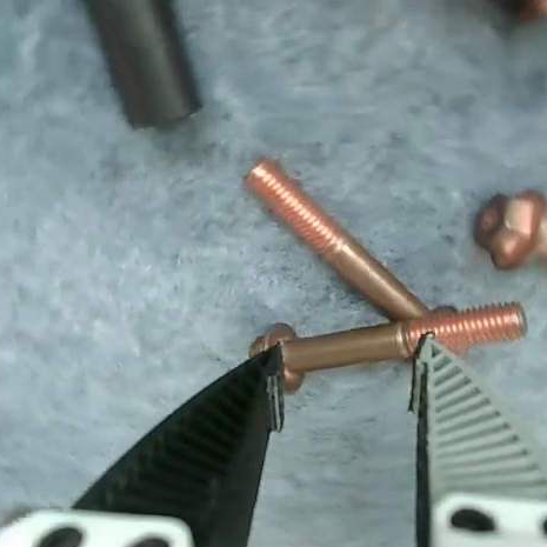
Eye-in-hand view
Which way would a fan aimed from the copper-coloured threaded metal bolt near <267, 181> at the copper bolt near <515, 229> push the air, right or left as seen by the camera?
Answer: Right.
To push the copper bolt near <515, 229> off the farther of the photo's left and right edges, which side of it do I poke, left or right?
Answer: Right.
